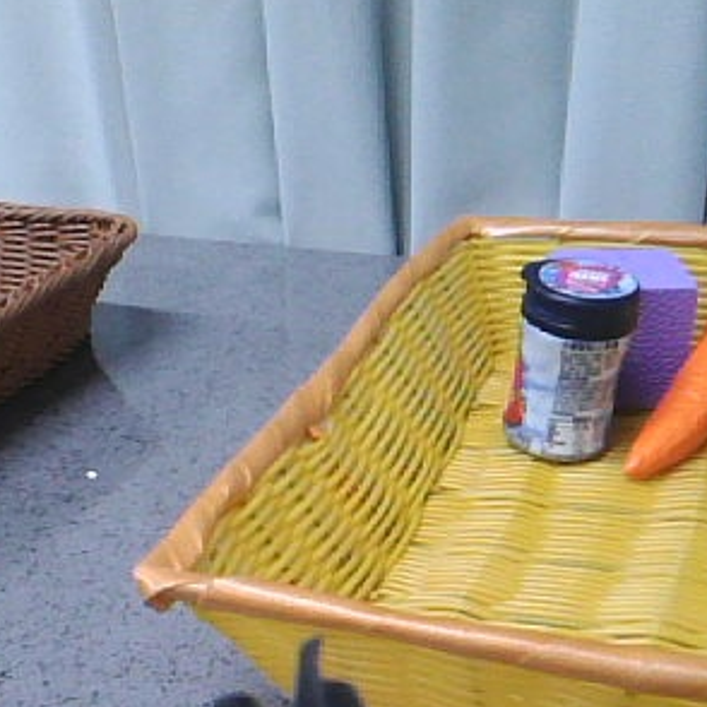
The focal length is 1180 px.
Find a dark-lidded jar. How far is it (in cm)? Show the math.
Position in the image: (580, 304)
Edge pixels: (559, 461), (584, 260)
Span in the image = √((584 − 559)² + (461 − 260)²) = 203 px
Physical span ≈ 8.6 cm
Distance from the camera = focal length × physical span / span in the image = 1180 × 8.6 / 203 = 50.0 cm
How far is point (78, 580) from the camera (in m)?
0.475
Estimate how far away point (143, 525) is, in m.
0.510
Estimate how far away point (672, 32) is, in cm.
67.9
